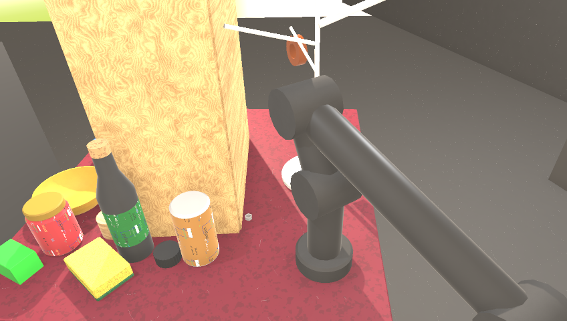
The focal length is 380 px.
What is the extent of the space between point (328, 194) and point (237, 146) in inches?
10.49

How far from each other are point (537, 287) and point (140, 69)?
56.8 centimetres

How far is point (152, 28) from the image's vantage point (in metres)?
0.50

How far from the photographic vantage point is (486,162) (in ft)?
7.19

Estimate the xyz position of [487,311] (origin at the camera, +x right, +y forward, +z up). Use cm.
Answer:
(22.4, 41.6, -16.6)

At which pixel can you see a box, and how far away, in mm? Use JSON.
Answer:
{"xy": [18, 261], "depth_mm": 632}

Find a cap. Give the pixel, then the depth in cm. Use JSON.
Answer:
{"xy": [167, 254], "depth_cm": 65.9}

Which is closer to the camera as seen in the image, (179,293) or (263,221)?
(179,293)

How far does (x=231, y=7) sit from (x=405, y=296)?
4.140 ft

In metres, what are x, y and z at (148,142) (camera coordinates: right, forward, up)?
(-0.215, 0.603, 0.029)

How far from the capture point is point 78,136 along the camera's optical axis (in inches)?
102.81

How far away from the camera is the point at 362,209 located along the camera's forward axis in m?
0.76

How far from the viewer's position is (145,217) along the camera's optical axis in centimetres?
69.4

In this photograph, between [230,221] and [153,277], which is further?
[230,221]

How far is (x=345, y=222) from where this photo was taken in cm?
73.7

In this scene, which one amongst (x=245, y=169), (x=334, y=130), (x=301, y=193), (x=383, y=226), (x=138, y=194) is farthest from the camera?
(x=383, y=226)

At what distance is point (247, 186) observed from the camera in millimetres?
840

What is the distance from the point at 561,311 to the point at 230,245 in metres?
0.49

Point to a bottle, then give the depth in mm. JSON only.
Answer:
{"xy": [120, 205], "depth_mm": 602}

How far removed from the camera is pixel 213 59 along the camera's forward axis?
529mm
